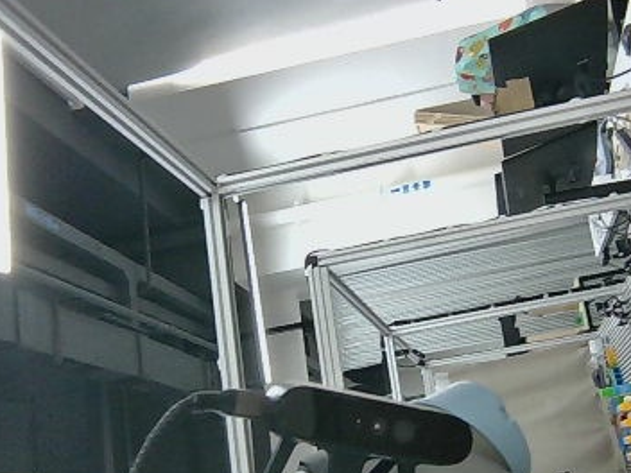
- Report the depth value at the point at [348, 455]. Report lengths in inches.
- about 13.0 in
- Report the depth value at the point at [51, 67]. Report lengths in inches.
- about 40.2 in
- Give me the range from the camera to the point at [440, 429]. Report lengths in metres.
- about 0.338 m
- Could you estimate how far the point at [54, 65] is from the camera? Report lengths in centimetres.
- about 101.9 cm
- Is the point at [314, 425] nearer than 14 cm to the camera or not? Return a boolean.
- false
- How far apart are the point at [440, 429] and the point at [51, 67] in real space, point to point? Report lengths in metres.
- about 0.820 m
